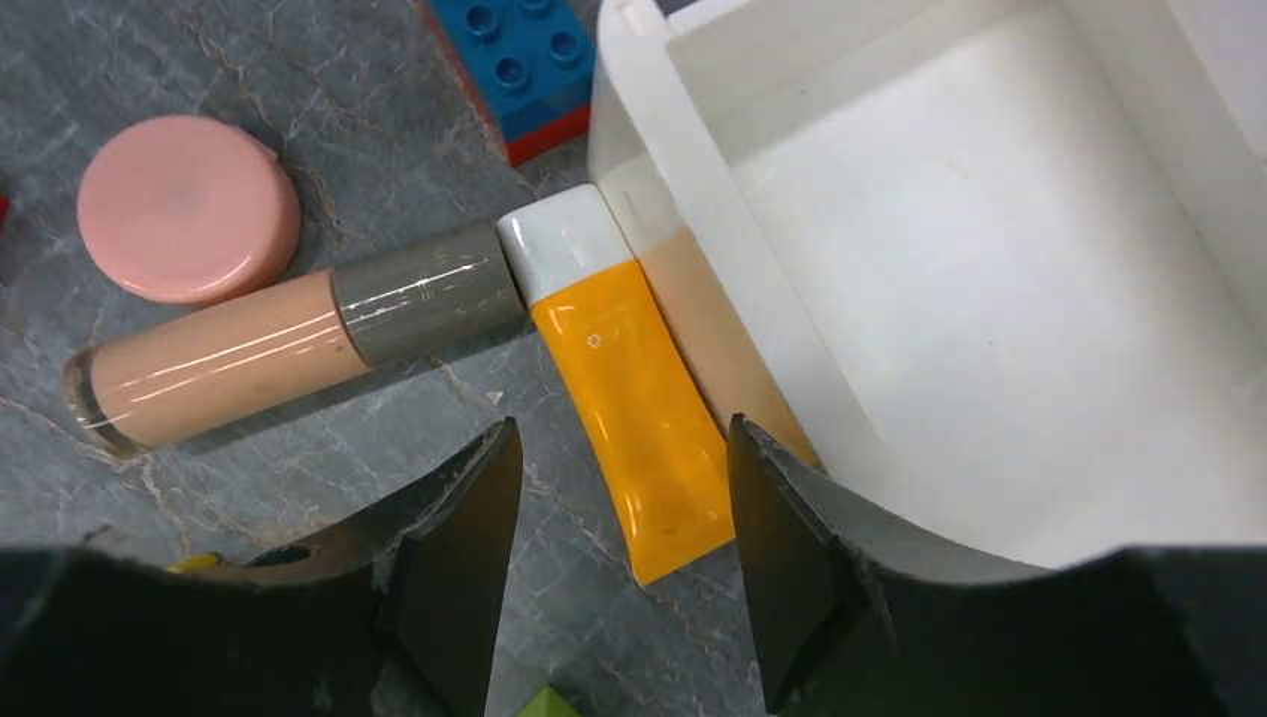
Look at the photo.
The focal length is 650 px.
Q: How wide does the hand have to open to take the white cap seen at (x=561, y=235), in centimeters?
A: 3.3 cm
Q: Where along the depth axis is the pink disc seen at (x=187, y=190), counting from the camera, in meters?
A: 0.180 m
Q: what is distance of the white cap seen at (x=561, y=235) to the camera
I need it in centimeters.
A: 18.6 cm
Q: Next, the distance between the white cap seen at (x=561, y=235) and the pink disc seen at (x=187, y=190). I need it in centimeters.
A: 10.6 cm
